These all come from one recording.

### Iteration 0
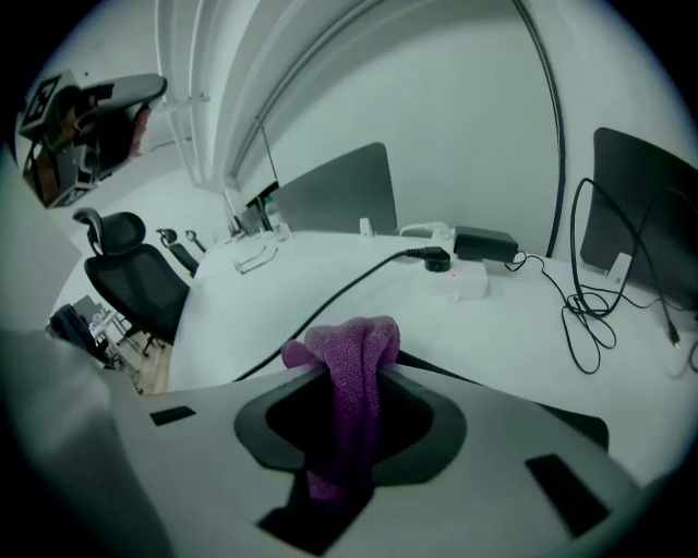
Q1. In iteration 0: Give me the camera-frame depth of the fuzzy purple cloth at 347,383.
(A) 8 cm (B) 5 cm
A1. A

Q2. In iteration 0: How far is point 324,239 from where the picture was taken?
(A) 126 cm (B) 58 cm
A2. B


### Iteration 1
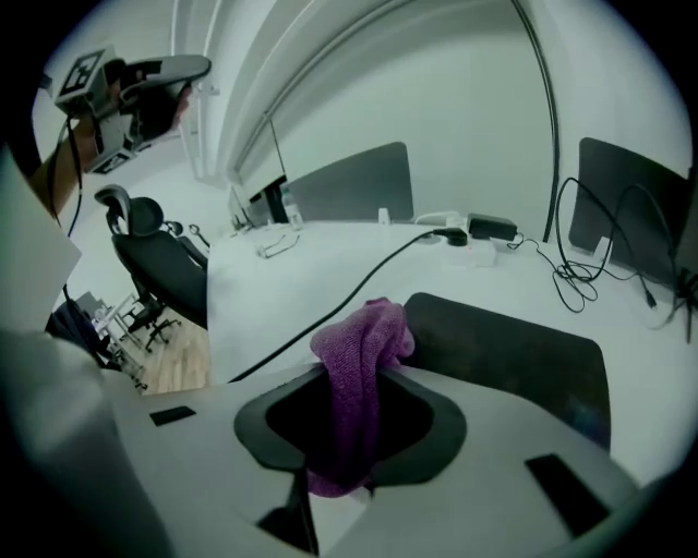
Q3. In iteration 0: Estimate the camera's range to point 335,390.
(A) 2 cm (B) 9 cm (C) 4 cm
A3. B

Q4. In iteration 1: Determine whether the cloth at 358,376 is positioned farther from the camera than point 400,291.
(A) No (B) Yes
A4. A

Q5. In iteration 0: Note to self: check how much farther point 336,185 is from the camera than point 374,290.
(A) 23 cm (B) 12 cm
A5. A

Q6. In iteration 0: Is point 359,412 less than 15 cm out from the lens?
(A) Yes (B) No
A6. A

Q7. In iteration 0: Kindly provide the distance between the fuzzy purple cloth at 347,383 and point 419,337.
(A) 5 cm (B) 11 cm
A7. B

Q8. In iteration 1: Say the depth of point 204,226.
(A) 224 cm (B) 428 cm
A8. A

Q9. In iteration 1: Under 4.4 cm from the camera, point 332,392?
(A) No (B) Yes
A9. A

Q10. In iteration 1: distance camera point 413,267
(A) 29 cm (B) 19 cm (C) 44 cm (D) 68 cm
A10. A

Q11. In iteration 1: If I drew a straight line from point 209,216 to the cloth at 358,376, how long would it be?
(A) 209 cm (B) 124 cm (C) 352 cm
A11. C

